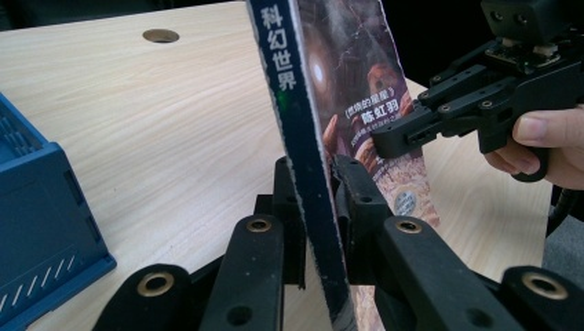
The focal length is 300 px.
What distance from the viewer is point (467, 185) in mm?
313

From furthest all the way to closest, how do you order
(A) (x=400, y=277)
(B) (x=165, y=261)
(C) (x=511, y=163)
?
1. (C) (x=511, y=163)
2. (B) (x=165, y=261)
3. (A) (x=400, y=277)

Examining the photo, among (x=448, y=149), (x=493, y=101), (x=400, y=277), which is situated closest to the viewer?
(x=400, y=277)

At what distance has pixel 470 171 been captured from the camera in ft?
1.09

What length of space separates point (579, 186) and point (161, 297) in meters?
0.29

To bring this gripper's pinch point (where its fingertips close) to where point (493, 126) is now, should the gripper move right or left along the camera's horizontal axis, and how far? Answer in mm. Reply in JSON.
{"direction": "right", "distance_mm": 114}

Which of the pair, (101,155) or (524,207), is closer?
(101,155)

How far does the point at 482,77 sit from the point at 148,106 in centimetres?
30.1

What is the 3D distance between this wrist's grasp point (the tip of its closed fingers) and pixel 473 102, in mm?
128

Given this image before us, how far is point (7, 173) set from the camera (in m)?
0.12

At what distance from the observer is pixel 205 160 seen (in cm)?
26.9

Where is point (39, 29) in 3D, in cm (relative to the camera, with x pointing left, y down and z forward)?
(32.3, -17.4, 38.0)

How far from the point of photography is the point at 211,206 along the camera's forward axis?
0.23 m

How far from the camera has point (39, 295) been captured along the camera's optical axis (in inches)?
6.33

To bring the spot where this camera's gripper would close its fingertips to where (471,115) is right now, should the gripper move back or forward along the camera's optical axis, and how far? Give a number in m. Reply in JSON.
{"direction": "forward", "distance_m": 0.067}

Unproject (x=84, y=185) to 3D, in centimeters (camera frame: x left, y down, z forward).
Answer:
(15.8, 1.5, 22.7)

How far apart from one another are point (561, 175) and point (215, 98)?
323 mm

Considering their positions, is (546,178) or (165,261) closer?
(165,261)

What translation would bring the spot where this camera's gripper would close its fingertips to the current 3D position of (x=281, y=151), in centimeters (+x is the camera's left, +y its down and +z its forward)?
(2.0, -2.2, 18.4)

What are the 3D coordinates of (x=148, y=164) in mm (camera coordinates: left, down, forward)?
(122, -1, 253)

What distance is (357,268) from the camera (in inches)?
3.23

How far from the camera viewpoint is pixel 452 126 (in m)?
0.19

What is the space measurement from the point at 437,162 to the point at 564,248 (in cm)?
121.3

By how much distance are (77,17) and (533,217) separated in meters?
1.15

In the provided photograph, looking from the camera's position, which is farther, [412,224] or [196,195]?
[196,195]

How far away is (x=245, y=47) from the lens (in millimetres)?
451

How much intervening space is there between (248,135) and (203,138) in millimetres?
45
